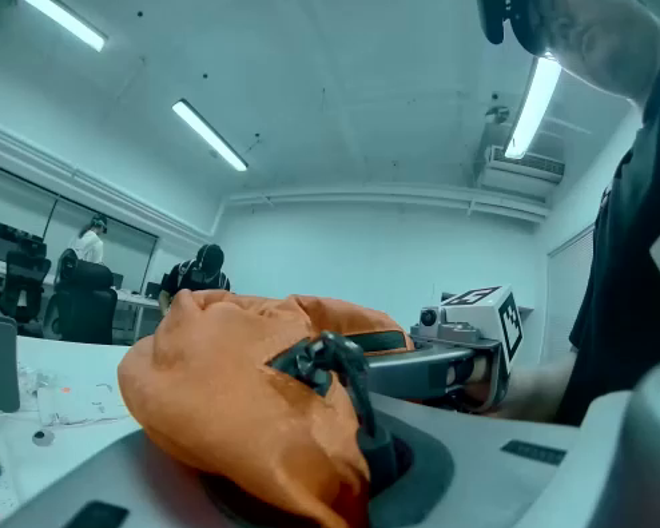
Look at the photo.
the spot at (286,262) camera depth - 280 cm
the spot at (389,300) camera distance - 228 cm
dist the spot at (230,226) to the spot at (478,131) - 387 cm
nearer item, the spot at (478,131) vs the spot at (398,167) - The spot at (478,131)
